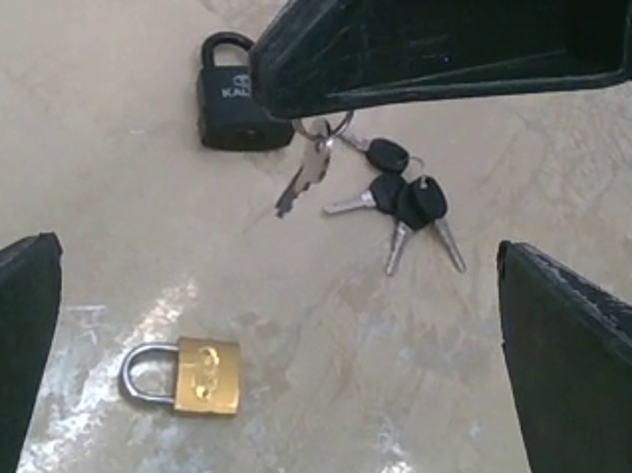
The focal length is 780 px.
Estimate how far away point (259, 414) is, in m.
0.388
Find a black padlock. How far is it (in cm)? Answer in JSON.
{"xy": [233, 122], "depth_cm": 45.5}
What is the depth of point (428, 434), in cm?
41.1
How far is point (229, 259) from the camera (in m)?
0.433
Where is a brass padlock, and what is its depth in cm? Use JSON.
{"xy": [207, 380], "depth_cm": 37.8}
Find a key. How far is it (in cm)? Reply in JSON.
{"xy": [382, 191], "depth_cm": 48.8}
